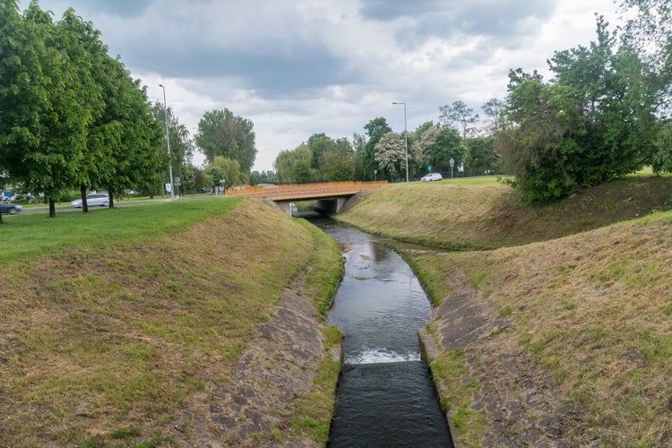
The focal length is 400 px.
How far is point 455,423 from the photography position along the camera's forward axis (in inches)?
424

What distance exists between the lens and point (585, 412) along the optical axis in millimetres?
8727

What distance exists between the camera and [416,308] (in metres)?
20.6

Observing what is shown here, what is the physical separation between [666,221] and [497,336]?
727cm

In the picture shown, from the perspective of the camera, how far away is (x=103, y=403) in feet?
27.4

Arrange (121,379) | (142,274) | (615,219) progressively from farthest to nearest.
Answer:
(615,219)
(142,274)
(121,379)

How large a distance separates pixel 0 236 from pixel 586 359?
20796 millimetres

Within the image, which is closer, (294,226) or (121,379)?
(121,379)

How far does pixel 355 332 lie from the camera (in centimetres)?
1755

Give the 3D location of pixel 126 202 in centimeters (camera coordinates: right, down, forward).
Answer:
(-2530, -255, 4894)

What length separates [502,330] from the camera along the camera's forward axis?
13945 millimetres

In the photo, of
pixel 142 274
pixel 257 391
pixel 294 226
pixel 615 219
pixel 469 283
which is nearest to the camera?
pixel 257 391

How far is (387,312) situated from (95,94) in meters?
20.5

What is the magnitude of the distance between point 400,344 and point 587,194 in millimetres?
22837

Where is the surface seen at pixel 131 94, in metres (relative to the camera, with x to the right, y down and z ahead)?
(-14.66, -9.27, 28.98)

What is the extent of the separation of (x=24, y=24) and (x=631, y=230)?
26.6 metres

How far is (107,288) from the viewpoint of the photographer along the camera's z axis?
12898mm

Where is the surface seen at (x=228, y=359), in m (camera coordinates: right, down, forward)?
(-3.13, 3.96, 11.82)

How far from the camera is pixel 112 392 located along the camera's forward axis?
8688 mm

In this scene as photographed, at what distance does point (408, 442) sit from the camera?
406 inches

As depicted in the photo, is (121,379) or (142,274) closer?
(121,379)

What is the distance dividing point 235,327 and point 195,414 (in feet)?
16.0

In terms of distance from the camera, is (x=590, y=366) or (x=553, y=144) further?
(x=553, y=144)
